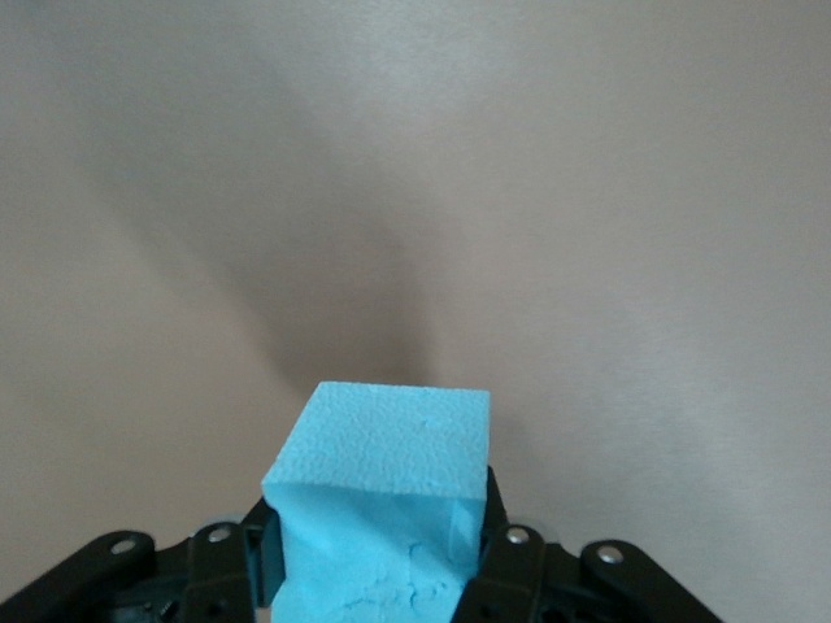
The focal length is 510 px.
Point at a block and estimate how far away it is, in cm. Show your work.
Position in the image: (377, 483)
Edges: (267, 500), (484, 508)
Size in pixels = √((484 − 267)² + (508 − 500)²) = 217 px
True size ≈ 5.5 cm
Depth = focal length × true size / size in pixels = 510 × 5.5 / 217 = 12.9 cm
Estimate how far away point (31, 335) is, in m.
0.257
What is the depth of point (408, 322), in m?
0.235
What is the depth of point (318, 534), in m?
0.126
